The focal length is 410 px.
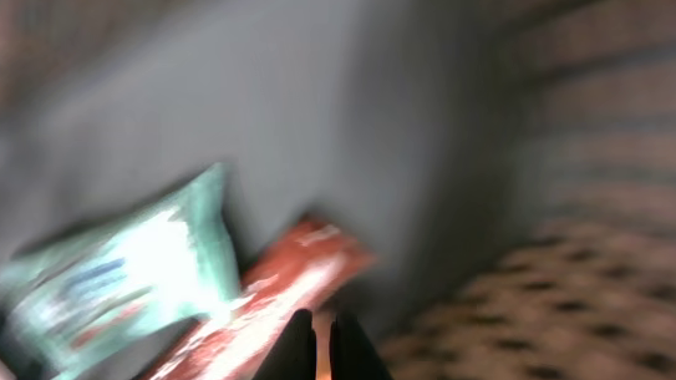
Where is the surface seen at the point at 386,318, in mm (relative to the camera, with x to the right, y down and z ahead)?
(32, 86, 275)

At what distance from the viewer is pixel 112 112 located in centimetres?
22.1

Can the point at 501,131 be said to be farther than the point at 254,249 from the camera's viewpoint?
Yes

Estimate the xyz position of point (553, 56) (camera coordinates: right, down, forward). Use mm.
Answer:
(132, -82, 252)

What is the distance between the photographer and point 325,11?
0.237m

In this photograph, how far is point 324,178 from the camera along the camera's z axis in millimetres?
252

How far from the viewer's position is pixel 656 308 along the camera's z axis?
195 millimetres

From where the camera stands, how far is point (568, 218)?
0.269 m

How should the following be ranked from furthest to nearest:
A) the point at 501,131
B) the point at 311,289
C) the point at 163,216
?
the point at 501,131
the point at 311,289
the point at 163,216

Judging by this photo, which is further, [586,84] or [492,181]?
[492,181]

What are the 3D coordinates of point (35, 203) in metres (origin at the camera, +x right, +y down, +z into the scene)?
(-0.172, 0.008, 0.220)

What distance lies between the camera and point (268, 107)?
0.238 metres

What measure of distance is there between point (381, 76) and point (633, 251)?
0.170m

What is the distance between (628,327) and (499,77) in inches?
6.17

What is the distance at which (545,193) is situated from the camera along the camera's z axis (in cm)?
28.0

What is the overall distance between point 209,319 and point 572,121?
25.6cm

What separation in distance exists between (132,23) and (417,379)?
245 mm

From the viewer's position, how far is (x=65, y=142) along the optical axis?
0.716ft

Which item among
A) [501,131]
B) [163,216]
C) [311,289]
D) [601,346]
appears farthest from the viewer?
[501,131]

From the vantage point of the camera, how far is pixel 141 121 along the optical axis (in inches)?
8.86

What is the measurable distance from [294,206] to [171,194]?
0.241ft

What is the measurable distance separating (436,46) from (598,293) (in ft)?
0.546
